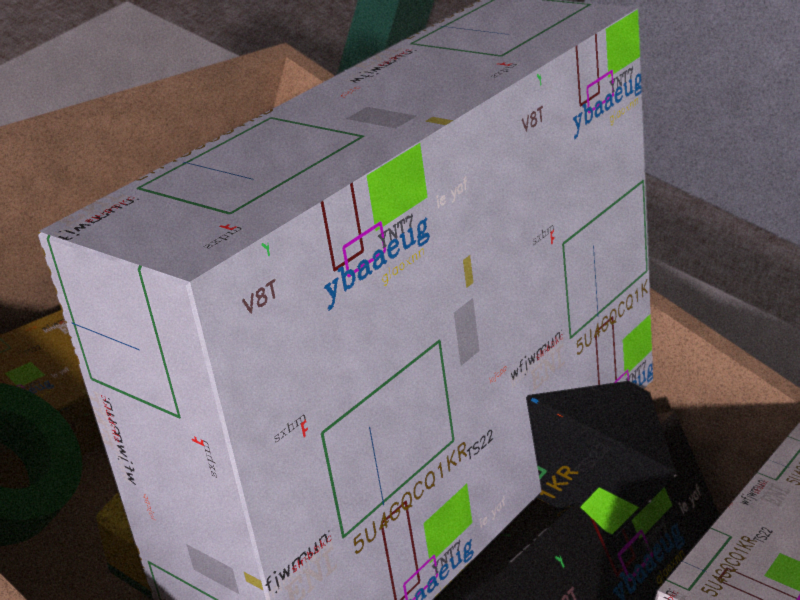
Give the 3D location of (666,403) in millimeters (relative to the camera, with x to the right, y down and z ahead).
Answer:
(111, 43, 518)

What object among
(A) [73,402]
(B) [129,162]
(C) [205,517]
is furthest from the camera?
(B) [129,162]

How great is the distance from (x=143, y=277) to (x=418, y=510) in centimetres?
12.6

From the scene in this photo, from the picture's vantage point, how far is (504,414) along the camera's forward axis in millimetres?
401

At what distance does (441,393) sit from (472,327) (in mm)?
22

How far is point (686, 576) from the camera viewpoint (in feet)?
1.124

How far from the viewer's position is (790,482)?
0.407 m

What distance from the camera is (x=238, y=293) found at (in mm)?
296

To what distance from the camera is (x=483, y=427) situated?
0.394 m

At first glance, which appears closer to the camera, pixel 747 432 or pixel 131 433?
pixel 131 433

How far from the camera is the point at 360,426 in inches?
13.55

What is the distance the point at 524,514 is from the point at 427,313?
12.3cm

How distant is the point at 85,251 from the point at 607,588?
0.229 m

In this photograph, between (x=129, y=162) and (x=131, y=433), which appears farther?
(x=129, y=162)

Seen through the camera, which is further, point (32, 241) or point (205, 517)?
point (32, 241)

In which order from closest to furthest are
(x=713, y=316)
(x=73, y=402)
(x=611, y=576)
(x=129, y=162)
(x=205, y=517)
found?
(x=205, y=517) → (x=611, y=576) → (x=73, y=402) → (x=129, y=162) → (x=713, y=316)

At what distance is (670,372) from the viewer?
0.512 m

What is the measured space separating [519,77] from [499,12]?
0.065 metres

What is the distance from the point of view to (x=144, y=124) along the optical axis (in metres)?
0.526

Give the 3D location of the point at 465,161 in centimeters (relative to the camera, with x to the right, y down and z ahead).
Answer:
(1.9, -3.9, 35.3)

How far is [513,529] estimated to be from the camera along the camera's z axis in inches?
17.19

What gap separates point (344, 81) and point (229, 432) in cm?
13.0

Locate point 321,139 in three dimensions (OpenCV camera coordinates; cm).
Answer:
(-2.2, -4.5, 34.6)
